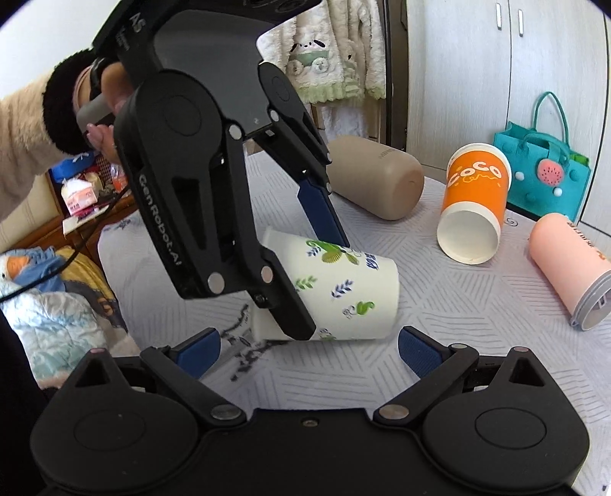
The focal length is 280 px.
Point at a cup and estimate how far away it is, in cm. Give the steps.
Position in the image: (344, 294)
Endpoints: (314, 340), (337, 245)
Size in pixels = √((337 − 314)² + (340 − 245)²) = 98 px
Physical size ≈ 5.4 cm
Distance from the camera = focal length × physical size ÷ size in pixels = 280 × 5.4 ÷ 98 = 15.4 cm
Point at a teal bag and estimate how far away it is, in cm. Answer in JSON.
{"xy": [542, 172], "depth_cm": 49.9}
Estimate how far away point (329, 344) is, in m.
0.180
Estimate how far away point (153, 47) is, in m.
0.065
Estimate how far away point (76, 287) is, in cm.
65.3
